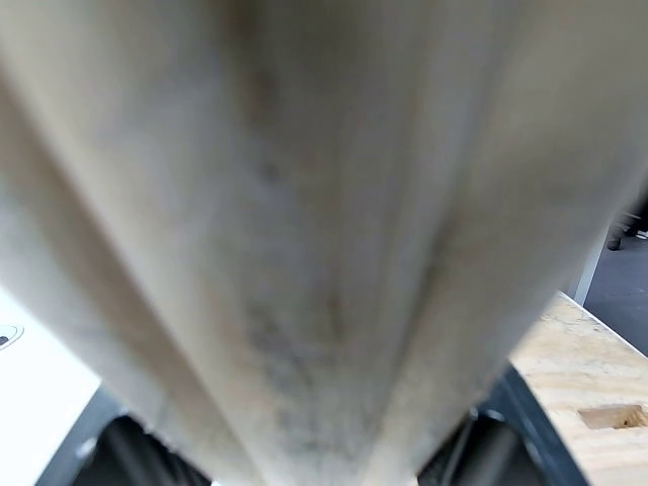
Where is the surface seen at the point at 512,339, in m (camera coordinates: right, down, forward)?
(0.033, 0.014, 0.054)

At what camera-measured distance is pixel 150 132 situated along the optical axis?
0.136 ft

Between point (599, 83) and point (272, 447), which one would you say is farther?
point (272, 447)

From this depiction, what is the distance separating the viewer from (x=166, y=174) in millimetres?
43

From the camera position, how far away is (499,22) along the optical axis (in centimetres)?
3.6

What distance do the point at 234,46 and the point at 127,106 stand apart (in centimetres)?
1.7

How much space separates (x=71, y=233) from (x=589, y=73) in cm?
7.5

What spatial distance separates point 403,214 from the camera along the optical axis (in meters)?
0.043

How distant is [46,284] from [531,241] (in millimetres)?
76

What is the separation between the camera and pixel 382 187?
0.137 ft

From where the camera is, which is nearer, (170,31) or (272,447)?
(170,31)

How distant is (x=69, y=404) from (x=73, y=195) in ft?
0.827

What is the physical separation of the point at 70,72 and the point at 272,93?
28 mm

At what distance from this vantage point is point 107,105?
4.1 centimetres

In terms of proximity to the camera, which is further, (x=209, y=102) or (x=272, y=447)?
(x=272, y=447)

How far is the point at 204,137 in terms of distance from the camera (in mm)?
41

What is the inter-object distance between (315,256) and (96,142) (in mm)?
35

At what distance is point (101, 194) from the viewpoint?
0.045 meters

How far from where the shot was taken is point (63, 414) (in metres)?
0.211

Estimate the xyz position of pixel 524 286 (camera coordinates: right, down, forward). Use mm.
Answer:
(31, 4, 48)

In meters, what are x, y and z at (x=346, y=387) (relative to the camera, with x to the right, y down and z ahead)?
(0.004, 0.022, 0.053)
